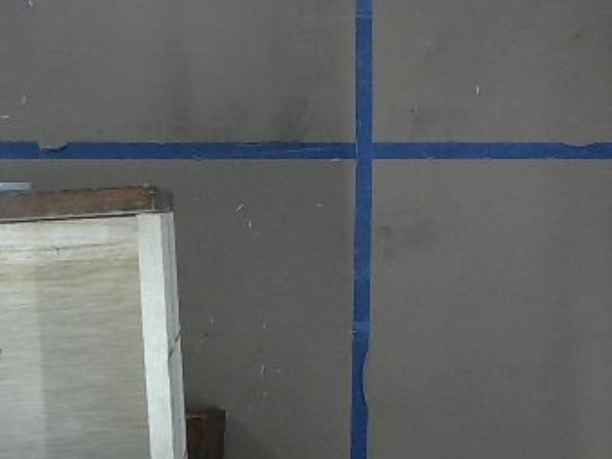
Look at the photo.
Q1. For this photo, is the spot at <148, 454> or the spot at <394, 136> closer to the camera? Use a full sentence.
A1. Between the spot at <394, 136> and the spot at <148, 454>, the nearer to the camera turns out to be the spot at <148, 454>.

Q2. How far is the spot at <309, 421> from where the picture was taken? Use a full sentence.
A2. In camera coordinates, the spot at <309, 421> has a depth of 50.0 cm.

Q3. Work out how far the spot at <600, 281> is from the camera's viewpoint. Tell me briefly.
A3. The depth of the spot at <600, 281> is 51.0 cm.

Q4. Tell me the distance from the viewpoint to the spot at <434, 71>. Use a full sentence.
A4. The photo places the spot at <434, 71> at a depth of 49.6 cm.

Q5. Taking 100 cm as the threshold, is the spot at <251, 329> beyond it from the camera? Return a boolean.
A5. false

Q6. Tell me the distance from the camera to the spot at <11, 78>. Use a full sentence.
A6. From the lens, the spot at <11, 78> is about 47.7 cm away.

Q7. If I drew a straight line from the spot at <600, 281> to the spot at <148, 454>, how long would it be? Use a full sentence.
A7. From the spot at <600, 281> to the spot at <148, 454> it is 29.2 cm.

